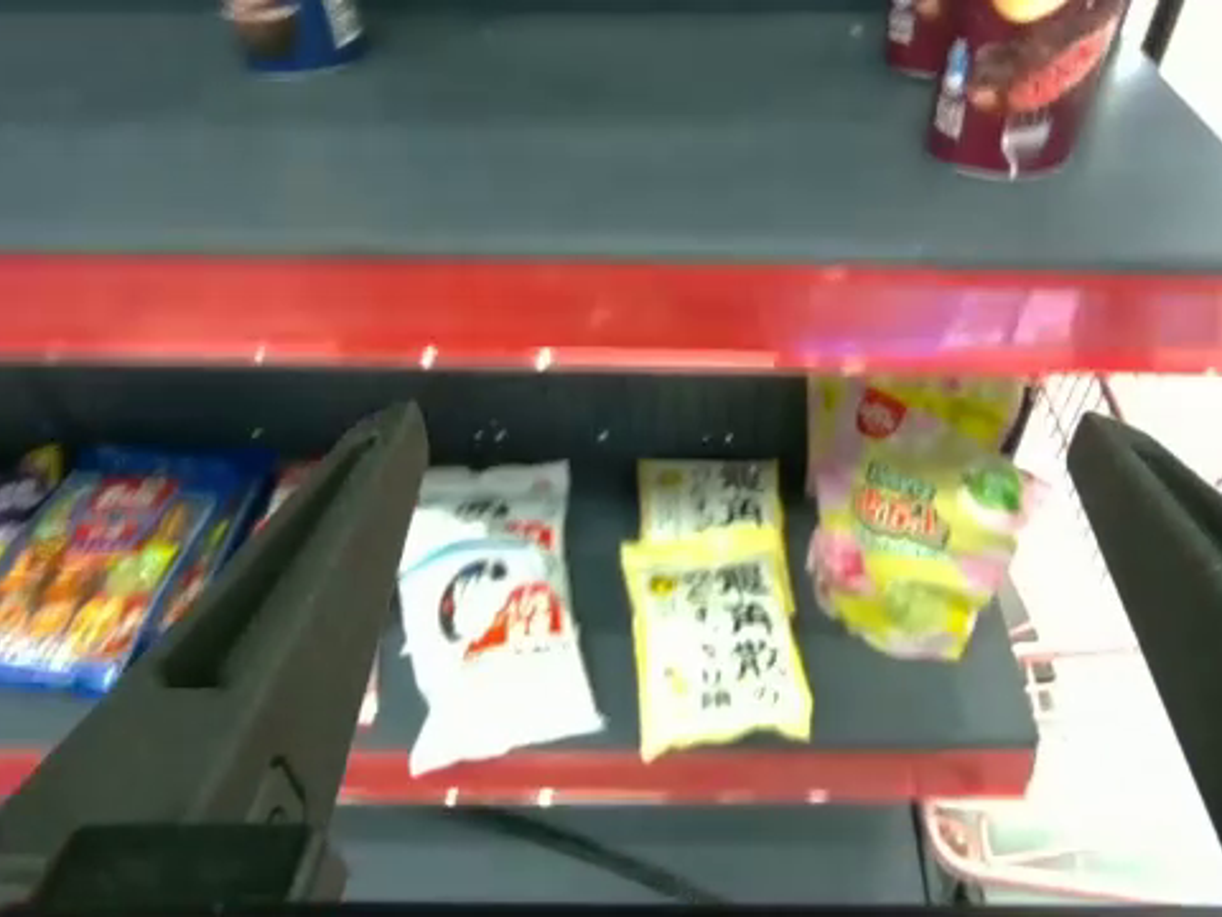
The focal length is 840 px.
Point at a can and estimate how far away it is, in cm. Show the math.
Location: (1029, 47)
Edges: (943, 70), (1093, 95)
Size in pixels = sqrt((1093 - 943)^2 + (95 - 70)^2) = 152 px
Physical size: about 6.1 cm
Depth = focal length * physical size / size in pixels = 840 * 6.1 / 152 = 33.7 cm
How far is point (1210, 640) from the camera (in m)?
0.097
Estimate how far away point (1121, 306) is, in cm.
31.9
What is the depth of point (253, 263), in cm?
32.0
